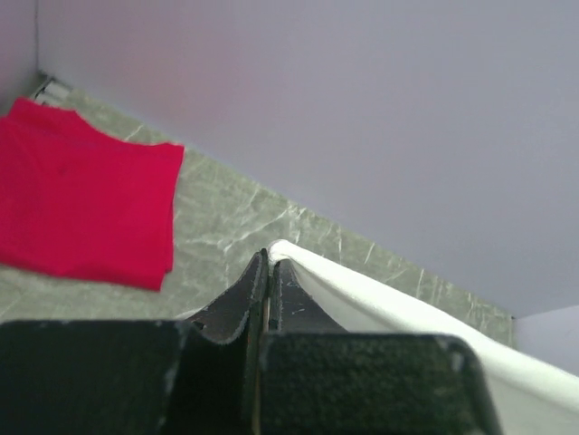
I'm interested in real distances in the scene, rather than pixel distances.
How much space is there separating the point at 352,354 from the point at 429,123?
543 mm

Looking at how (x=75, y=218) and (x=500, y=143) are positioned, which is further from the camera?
(x=500, y=143)

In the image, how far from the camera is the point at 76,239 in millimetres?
445

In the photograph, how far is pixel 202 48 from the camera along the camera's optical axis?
48.4 cm

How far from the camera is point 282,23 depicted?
1.437 feet

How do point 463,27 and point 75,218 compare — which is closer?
point 463,27

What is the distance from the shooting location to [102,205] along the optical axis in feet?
1.576

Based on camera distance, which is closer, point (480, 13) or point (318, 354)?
point (318, 354)

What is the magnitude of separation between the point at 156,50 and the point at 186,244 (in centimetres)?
28.4

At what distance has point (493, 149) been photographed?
52.8 cm

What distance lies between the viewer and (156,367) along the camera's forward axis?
32mm

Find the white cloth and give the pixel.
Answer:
(380, 304)

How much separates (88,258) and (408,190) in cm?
51.3

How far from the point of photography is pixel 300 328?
0.076m

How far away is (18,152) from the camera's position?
1.481 feet

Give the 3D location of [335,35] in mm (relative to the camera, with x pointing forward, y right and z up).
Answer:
(438, 59, 229)

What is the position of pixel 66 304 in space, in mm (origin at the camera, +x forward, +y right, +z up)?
(434, -274, -105)

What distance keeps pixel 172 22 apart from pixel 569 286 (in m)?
0.935
